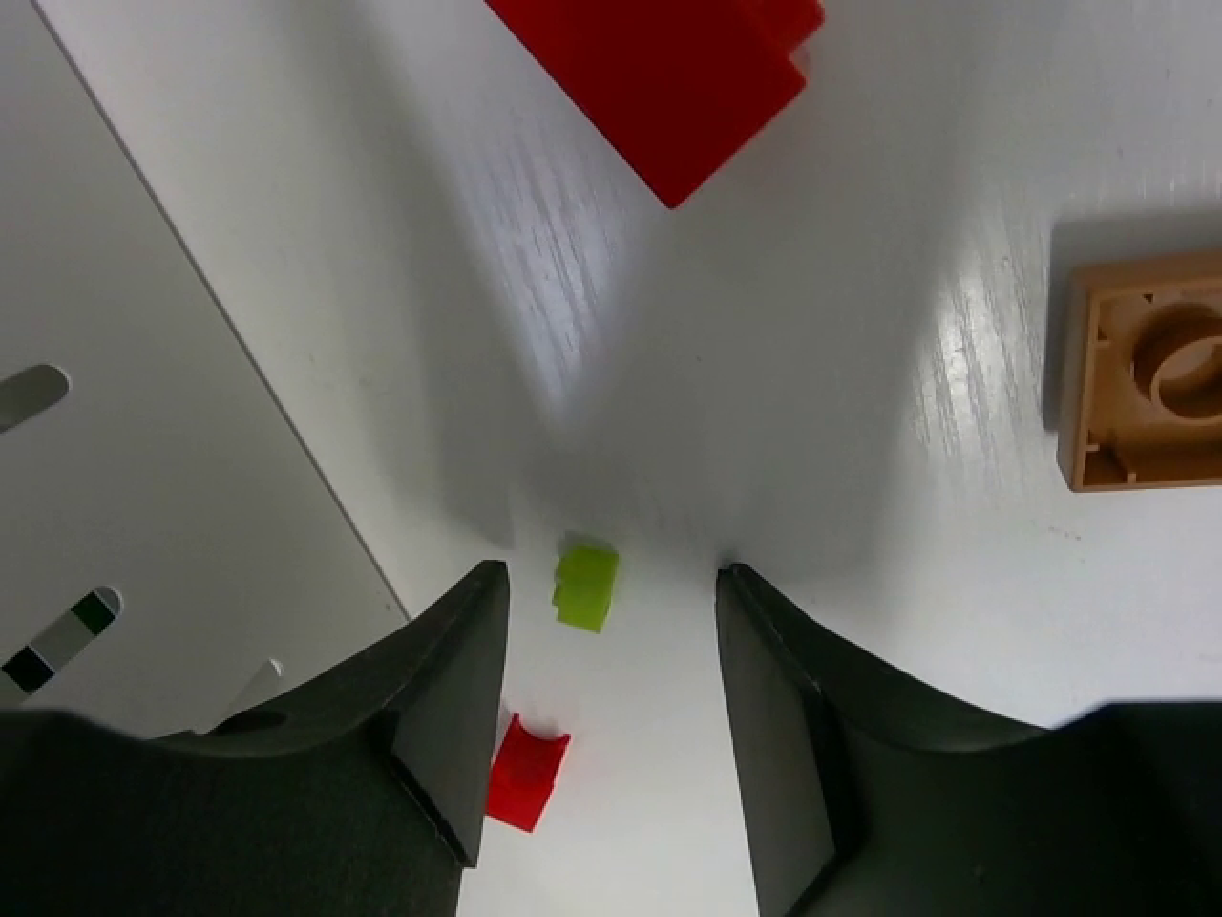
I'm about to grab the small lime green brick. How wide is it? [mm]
About 12 mm
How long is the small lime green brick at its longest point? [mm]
About 17 mm
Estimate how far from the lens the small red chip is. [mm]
About 186 mm
